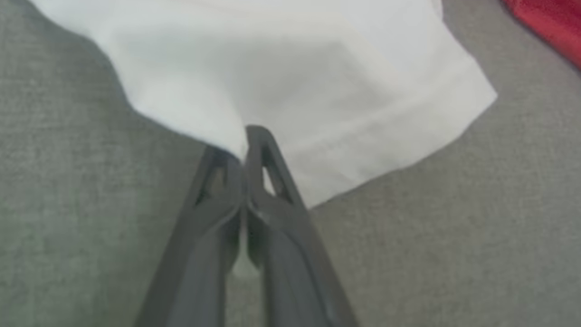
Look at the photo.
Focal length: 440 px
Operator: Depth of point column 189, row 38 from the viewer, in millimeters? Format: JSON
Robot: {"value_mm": 105}
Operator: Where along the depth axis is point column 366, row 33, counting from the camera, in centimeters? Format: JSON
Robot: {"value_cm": 13.0}
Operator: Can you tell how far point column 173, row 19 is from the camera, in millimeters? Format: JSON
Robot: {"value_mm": 103}
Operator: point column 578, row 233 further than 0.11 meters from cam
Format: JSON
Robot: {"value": true}
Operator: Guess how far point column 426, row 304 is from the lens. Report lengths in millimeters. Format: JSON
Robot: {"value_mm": 135}
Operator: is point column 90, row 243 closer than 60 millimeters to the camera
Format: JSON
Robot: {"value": false}
